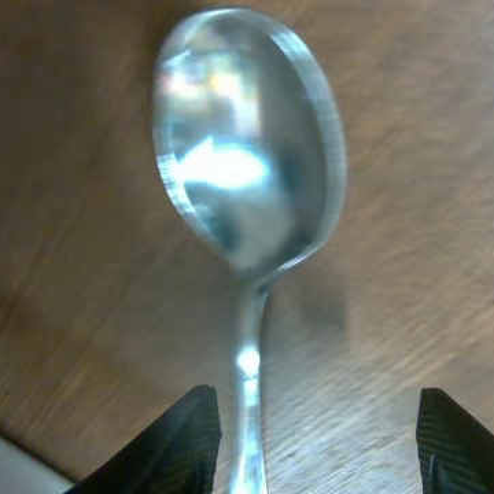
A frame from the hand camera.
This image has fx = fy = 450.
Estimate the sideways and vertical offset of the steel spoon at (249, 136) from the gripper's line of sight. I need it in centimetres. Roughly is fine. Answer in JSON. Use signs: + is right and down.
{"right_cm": -2, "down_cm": -5}
